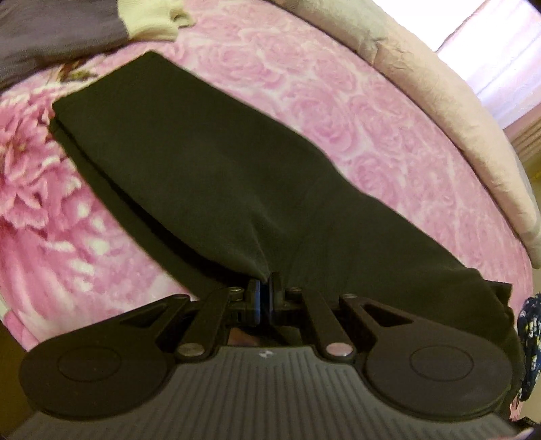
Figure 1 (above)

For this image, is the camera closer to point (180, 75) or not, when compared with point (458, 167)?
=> yes
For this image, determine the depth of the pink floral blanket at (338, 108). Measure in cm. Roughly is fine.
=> 33
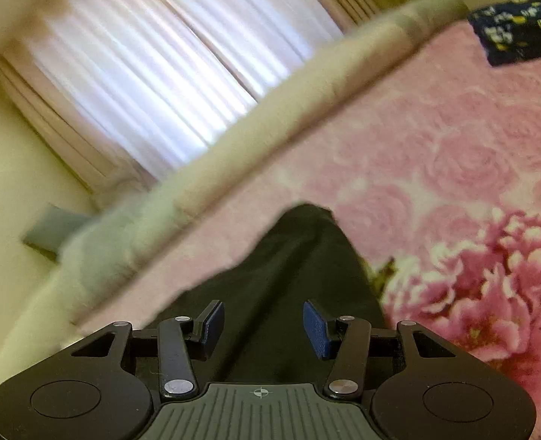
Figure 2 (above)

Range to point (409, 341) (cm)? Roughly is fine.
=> 7
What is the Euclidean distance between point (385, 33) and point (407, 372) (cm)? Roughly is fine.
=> 83
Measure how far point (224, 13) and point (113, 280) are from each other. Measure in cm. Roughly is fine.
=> 169
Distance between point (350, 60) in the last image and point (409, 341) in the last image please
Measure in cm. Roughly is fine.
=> 75
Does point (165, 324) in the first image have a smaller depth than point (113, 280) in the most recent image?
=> yes
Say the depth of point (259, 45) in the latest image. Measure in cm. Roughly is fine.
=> 158
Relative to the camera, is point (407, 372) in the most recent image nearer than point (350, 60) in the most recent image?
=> yes
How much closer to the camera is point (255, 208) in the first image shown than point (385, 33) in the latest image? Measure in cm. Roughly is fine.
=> 41
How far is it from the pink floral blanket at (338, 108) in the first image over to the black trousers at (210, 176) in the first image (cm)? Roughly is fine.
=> 25
